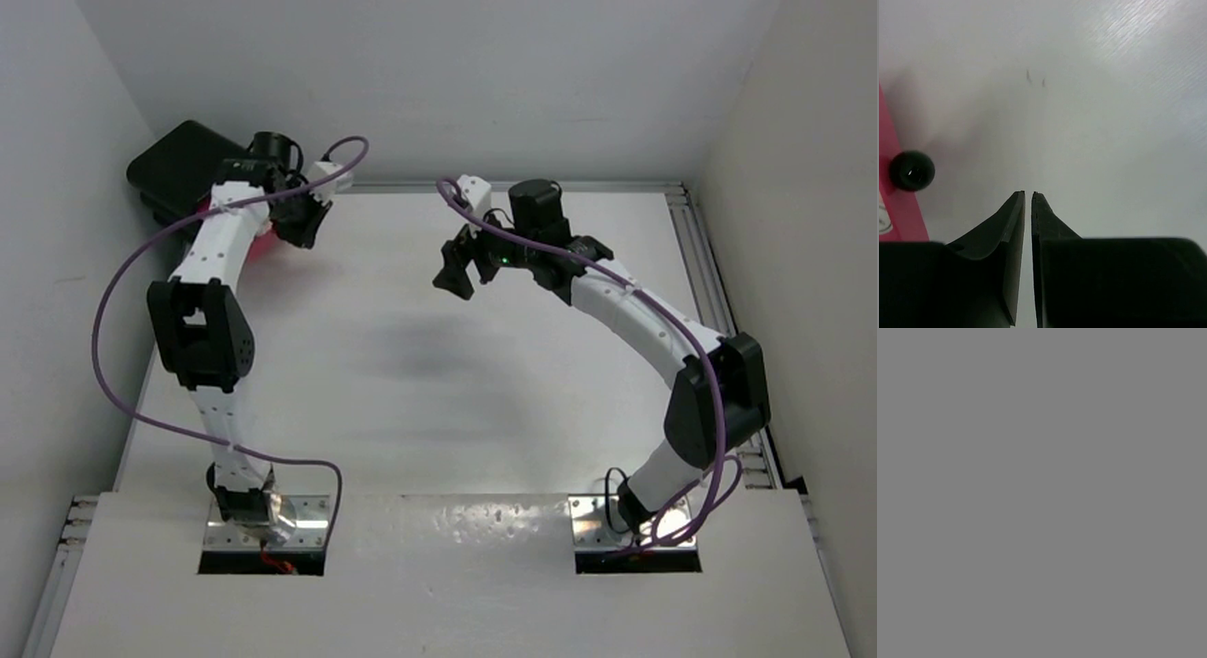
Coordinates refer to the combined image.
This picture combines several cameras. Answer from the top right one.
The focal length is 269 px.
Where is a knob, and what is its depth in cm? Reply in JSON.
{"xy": [912, 171], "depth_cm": 18.5}
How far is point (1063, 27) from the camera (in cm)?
25.0
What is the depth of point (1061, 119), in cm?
28.1
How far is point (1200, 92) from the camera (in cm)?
25.9
